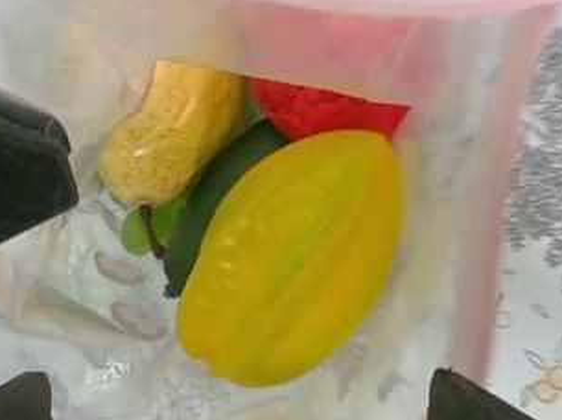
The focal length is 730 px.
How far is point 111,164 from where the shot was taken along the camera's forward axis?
0.265 m

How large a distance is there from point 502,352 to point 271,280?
118 millimetres

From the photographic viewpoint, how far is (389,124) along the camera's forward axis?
241 millimetres

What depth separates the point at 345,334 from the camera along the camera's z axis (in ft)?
0.803

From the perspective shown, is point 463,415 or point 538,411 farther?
point 538,411

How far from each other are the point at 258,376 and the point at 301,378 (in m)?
0.087

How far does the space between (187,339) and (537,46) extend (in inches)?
6.91

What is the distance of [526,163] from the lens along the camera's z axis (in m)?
0.296

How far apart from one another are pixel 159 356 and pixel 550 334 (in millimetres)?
188

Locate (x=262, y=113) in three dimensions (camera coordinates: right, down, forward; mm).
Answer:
(-7, -36, 282)

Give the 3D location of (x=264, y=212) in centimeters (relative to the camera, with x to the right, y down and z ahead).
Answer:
(-0.5, 0.1, 23.3)

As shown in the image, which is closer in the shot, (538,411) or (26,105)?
(26,105)

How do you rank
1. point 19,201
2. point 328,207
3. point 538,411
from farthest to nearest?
point 538,411 > point 328,207 > point 19,201

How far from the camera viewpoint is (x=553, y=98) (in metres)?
0.294

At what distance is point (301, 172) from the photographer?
9.10 inches

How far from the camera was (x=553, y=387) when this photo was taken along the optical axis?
0.284 meters

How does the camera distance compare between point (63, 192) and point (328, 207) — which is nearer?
point (63, 192)

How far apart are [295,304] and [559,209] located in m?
0.123

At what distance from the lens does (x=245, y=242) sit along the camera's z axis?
0.768 ft

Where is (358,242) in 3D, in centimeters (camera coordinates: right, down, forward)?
(2.4, 1.0, 23.0)

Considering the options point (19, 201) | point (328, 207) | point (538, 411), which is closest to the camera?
point (19, 201)

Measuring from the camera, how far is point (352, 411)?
319mm

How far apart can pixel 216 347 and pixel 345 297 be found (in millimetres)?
48
